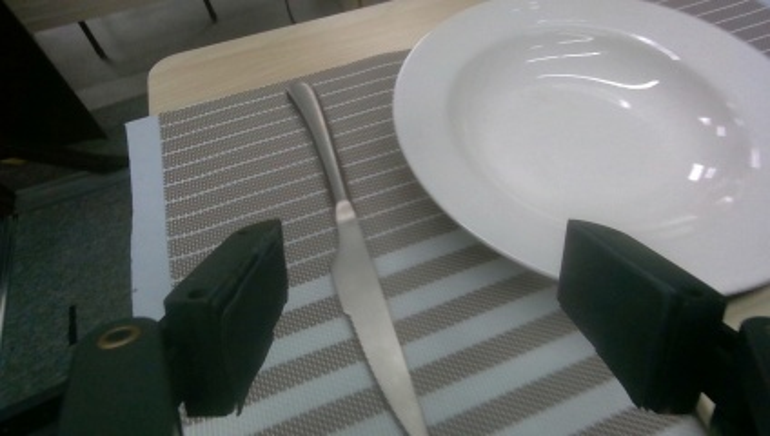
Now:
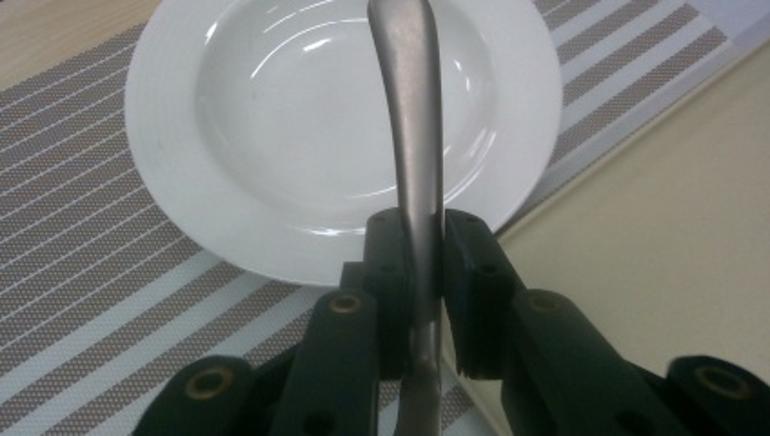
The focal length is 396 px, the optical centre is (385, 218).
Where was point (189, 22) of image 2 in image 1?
[446, 50]
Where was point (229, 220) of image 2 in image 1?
[479, 208]
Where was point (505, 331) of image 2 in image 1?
on the gripper
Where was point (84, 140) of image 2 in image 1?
[326, 130]
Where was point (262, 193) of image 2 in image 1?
[499, 196]
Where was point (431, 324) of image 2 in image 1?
moved
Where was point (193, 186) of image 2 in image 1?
[444, 173]
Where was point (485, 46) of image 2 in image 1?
[728, 108]
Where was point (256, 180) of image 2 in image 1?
[490, 185]
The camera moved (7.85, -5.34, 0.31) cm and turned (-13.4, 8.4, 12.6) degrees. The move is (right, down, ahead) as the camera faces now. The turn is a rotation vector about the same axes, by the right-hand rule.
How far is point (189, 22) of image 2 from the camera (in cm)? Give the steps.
Same point in image 1: (446, 50)
Lens distortion: small
Corrected for the turn = (446, 50) rotated by (13.4, -8.4, -12.6) degrees = (338, -76)
Disparity in x = 338 − 189 = 149 px
Pixels from centre = 338 − 385 = -47 px
Depth = (focal length × move right − pixels from centre × move ahead) / disparity = (396 × 7.85 − (-47) × 0.31) / 149 = (3108.6 − (-14.57)) / 149 = 3123.17 / 149 = 21.0 cm
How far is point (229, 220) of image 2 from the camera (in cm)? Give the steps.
Same point in image 1: (479, 208)
Lens distortion: small
Corrected for the turn = (479, 208) rotated by (13.4, -8.4, -12.6) degrees = (407, 100)
Disparity in x = 407 − 229 = 178 px
Pixels from centre = 407 − 385 = 22 px
Depth = (focal length × move right − pixels from centre × move ahead) / disparity = (396 × 7.85 − 22 × 0.31) / 178 = (3108.6 − 6.82) / 178 = 3101.78 / 178 = 17.4 cm
